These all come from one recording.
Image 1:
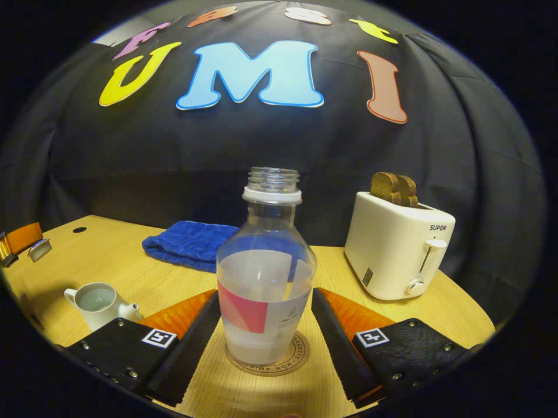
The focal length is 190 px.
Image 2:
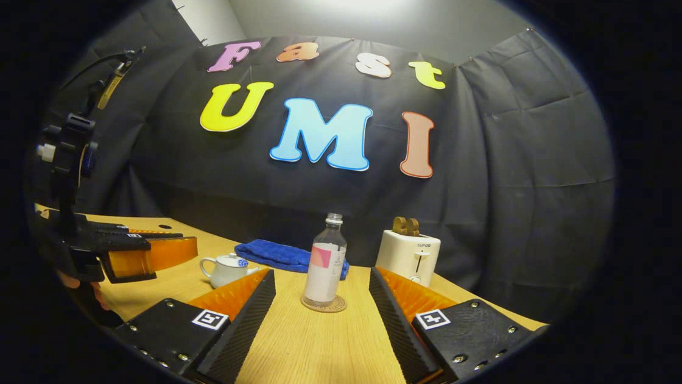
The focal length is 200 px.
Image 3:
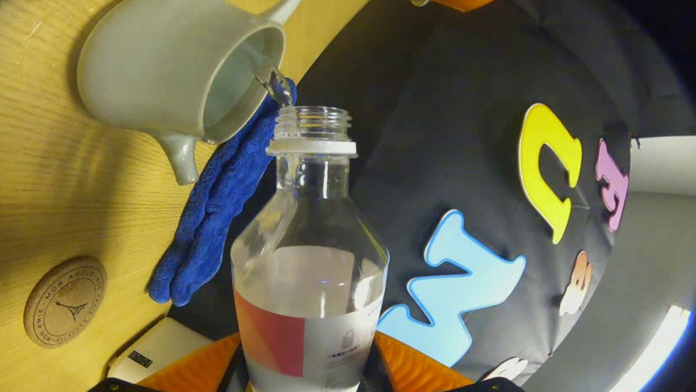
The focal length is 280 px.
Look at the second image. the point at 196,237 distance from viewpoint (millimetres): 504
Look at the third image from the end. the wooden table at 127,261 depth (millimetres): 251
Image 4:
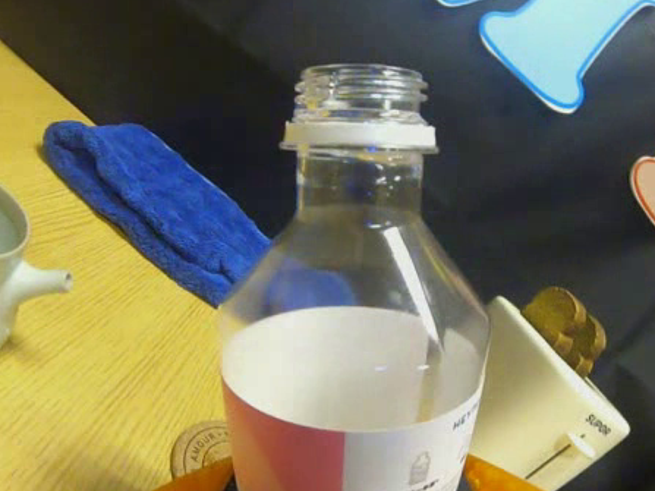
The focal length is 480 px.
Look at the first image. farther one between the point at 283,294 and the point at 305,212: point at 305,212
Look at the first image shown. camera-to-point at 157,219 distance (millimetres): 420
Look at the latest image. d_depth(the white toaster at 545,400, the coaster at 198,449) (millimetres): 81
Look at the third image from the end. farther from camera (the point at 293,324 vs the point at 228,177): point at 228,177
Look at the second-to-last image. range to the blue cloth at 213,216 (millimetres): 285
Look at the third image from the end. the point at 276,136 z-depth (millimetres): 640
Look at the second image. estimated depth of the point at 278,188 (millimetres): 622
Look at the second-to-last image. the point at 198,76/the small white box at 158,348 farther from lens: small white box at 158,348
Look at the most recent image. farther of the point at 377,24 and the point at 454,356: point at 377,24
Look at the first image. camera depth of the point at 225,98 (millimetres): 338
